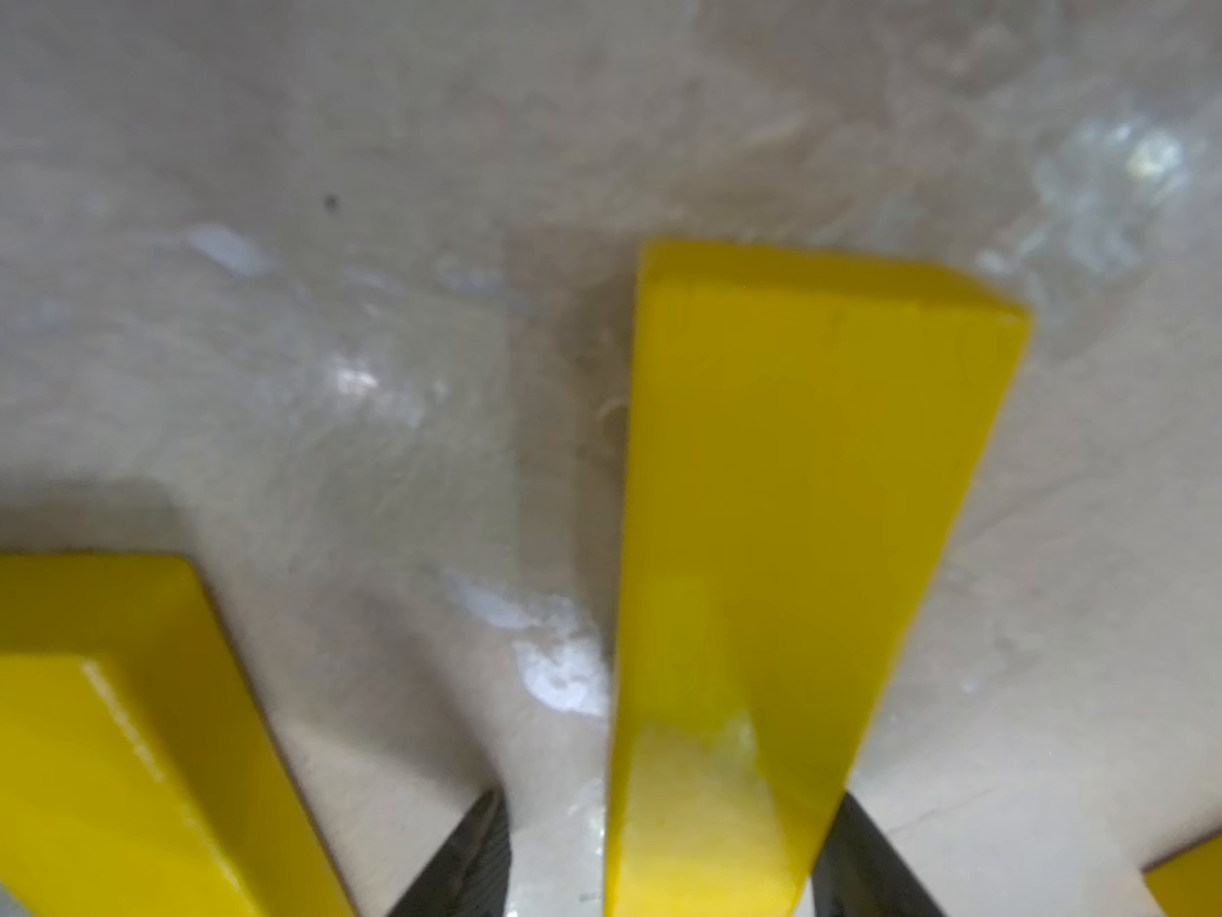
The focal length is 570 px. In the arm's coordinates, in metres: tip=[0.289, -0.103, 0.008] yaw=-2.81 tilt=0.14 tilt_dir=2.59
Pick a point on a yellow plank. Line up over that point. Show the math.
Yellow plank: at (70, 721)
Going straight down, the gripper lands at: (679, 821)
Offset right in the picture ~ -0.062 m
Offset up in the picture ~ 0.046 m
Picture right, in the arm's axes = (cos(yaw), sin(yaw)) = (cos(-2.81), sin(-2.81)) = (-0.946, -0.326)
Picture up, in the arm's axes = (-sin(yaw), cos(yaw)) = (0.326, -0.946)
Move = offset right * picture right + offset up * picture up = -0.062 * (-0.946, -0.326) + 0.046 * (0.326, -0.946) = (0.074, -0.023) m
Goal = tip + move = (0.289, -0.103) + (0.074, -0.023) = (0.363, -0.126) m
Distance to move = sqrt(0.074**2 + (-0.023)**2) = 0.077 m
Lined up already (within 0.02 m)? 0.077 >= 0.02, so no
